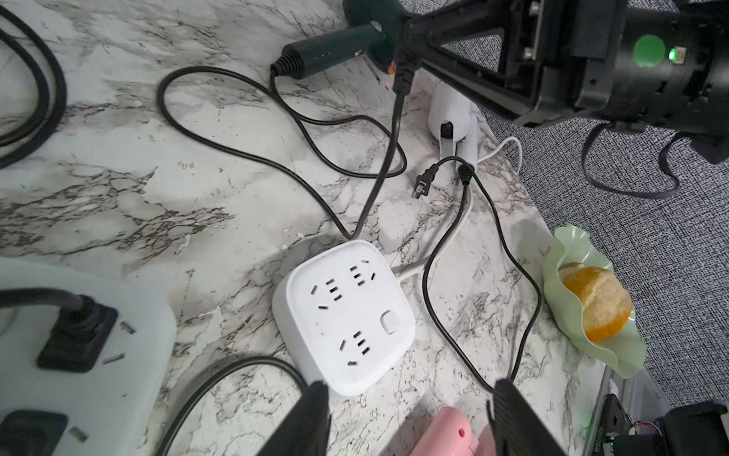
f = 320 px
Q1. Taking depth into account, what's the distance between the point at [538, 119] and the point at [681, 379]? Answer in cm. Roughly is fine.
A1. 72

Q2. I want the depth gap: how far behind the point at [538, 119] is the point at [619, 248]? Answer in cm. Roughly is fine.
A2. 41

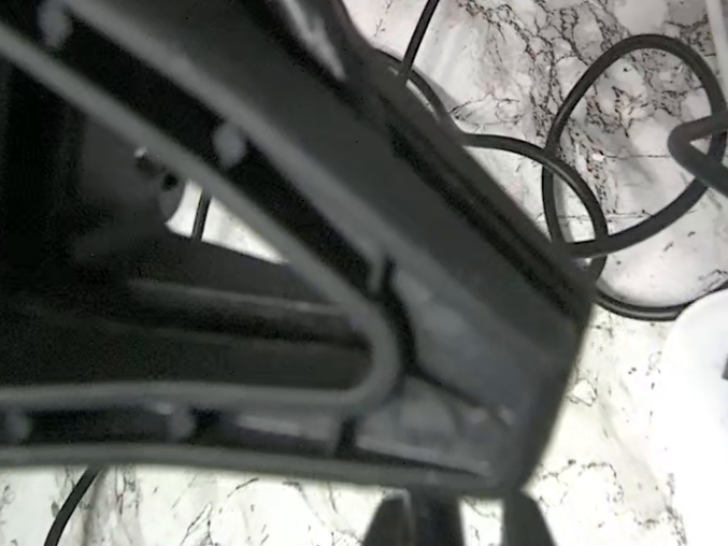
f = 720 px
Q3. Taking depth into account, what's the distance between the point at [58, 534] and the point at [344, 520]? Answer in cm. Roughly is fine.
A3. 13

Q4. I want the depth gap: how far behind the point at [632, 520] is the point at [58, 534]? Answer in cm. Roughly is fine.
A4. 10

